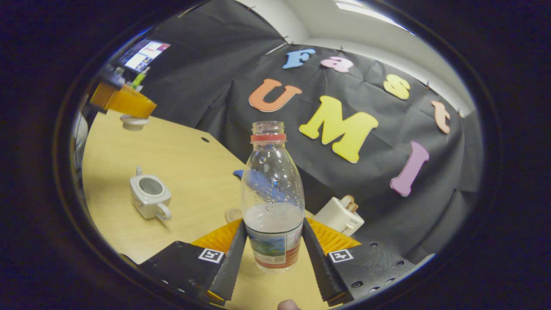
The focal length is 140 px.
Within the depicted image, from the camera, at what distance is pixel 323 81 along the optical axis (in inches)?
26.99

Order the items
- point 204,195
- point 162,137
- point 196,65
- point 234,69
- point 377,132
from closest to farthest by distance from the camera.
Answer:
point 204,195 < point 162,137 < point 377,132 < point 196,65 < point 234,69

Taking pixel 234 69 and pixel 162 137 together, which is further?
pixel 234 69

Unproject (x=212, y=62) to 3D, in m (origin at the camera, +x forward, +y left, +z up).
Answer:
(0.686, 0.462, 0.786)

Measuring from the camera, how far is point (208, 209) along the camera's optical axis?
0.282 m

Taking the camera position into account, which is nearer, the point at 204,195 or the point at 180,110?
the point at 204,195

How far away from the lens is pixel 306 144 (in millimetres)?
650

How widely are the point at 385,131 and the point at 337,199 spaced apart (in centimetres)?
45.2

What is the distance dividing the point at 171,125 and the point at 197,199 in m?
0.661

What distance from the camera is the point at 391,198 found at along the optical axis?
45.5cm

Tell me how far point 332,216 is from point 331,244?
40.6 cm

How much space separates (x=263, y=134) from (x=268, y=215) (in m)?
0.072

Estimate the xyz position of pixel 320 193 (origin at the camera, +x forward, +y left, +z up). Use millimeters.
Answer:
(597, -201, -182)

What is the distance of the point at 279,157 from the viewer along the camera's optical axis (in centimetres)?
10.9

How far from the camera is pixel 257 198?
102 mm

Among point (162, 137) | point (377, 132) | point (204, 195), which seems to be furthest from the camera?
point (377, 132)

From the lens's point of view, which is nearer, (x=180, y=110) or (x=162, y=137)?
(x=162, y=137)

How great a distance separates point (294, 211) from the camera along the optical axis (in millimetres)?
104

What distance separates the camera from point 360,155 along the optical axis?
549 millimetres

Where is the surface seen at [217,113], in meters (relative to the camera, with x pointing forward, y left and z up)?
(0.882, 0.425, 0.366)

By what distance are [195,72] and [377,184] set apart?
1.337 metres

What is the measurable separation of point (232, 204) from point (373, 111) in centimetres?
78.9

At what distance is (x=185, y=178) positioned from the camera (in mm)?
337
